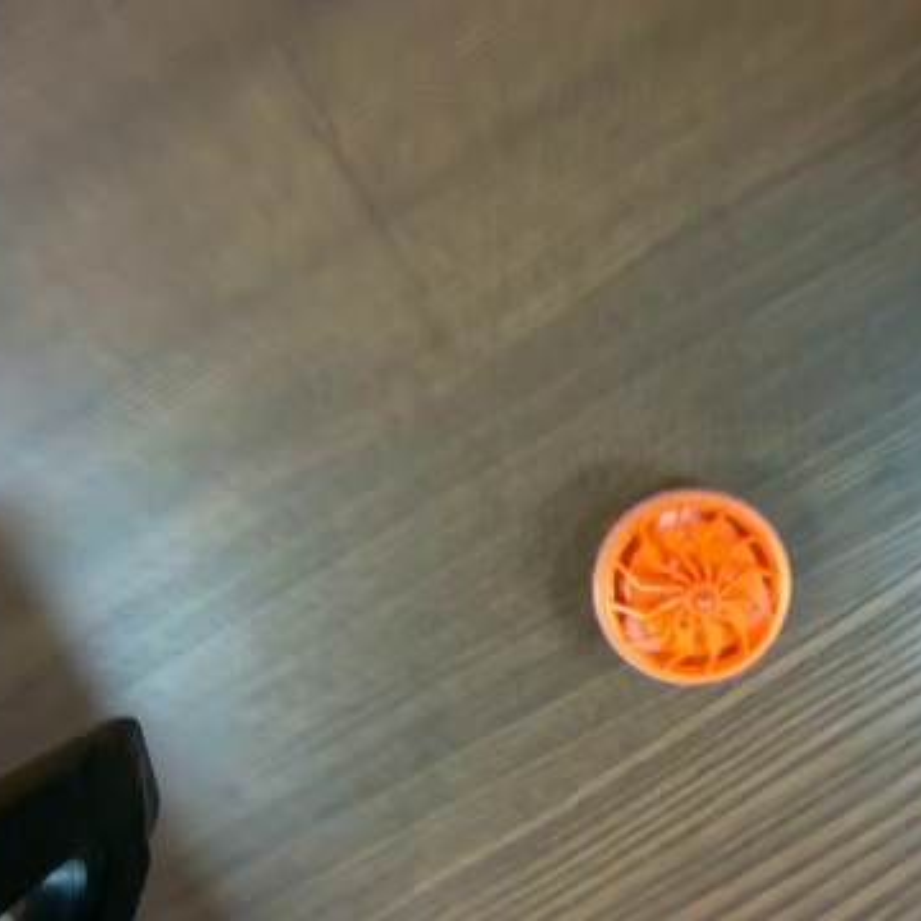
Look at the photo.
The gripper needs to line up with the orange toy; what side-to-side move does that take, in millimeters? Format: JSON Count left as positive.
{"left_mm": -32}
depth of the orange toy
(in millimeters) Format: JSON
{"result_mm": 217}
